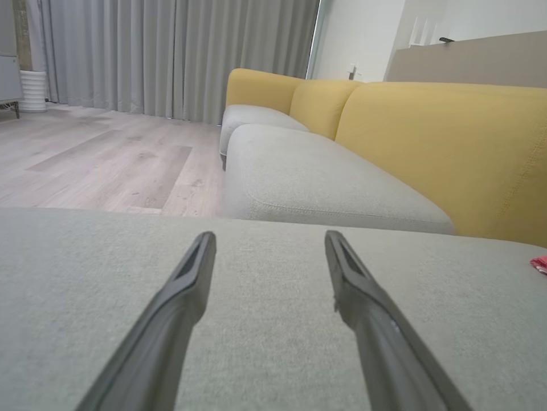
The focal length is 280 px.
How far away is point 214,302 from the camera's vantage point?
0.757ft

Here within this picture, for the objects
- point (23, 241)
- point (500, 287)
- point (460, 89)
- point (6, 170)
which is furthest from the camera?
point (6, 170)

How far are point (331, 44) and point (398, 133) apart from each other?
208.9cm

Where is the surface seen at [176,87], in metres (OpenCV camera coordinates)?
(-1.138, -1.387, 3.286)

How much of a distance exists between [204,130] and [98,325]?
9.802 ft

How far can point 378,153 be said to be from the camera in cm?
116.4

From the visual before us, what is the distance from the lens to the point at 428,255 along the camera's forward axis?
382 millimetres

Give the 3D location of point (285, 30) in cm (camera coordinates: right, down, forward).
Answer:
(13.3, -201.2, 324.9)

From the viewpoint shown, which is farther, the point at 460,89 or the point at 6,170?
the point at 6,170

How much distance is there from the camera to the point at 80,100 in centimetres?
314.2

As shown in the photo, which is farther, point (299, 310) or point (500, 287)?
point (500, 287)

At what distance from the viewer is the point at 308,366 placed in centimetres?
19.0

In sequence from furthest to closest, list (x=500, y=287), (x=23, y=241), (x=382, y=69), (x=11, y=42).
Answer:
(x=11, y=42) → (x=382, y=69) → (x=500, y=287) → (x=23, y=241)

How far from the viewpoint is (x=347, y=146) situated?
4.778 feet

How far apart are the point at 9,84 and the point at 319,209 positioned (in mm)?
2753

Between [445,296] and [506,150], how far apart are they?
1.805 ft

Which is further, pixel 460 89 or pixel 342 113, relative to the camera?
pixel 342 113

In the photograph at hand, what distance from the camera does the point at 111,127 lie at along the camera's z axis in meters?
2.456

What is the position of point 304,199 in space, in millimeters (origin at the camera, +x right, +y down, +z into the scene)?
(68, -13, 613)

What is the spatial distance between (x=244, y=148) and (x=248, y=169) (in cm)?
25.7

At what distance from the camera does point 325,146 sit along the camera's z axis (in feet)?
3.745

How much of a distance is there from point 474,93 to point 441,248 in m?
0.615

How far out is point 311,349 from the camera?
20.4cm
